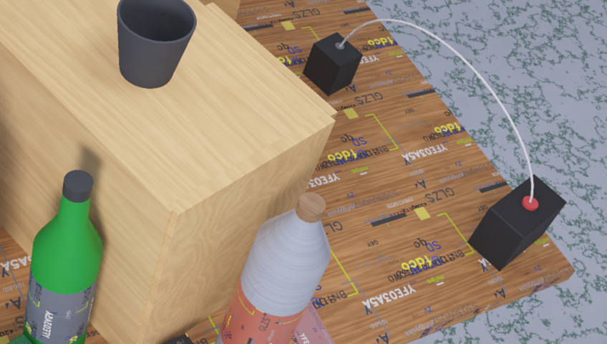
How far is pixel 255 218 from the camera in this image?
1166mm

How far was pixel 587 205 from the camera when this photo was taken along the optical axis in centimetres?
277.5

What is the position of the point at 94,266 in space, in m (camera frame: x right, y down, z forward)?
(-0.229, 0.103, 1.070)

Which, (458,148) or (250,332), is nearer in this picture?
(250,332)

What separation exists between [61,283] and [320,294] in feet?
1.37

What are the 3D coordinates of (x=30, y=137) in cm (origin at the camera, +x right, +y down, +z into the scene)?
(-31.6, -4.0, 112.9)

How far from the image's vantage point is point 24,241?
4.154ft

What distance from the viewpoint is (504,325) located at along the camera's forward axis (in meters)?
2.41

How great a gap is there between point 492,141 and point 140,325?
1870 millimetres

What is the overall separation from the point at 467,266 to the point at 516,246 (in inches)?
3.24

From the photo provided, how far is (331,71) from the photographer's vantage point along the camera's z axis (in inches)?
63.01

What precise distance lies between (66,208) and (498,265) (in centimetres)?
72.0

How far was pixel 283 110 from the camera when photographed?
112.9 centimetres

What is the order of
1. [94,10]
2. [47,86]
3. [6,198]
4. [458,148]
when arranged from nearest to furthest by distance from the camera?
1. [47,86]
2. [94,10]
3. [6,198]
4. [458,148]

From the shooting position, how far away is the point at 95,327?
1.23m

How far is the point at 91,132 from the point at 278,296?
0.28m

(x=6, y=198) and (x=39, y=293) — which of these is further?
(x=6, y=198)

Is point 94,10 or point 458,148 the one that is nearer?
point 94,10

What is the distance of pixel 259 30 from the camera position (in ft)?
5.57

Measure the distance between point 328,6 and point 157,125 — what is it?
0.80 m

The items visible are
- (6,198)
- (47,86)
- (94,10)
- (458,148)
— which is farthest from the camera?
(458,148)

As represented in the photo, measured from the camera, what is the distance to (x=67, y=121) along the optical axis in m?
1.05

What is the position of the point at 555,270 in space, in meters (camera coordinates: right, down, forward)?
(0.390, 0.153, 1.514)
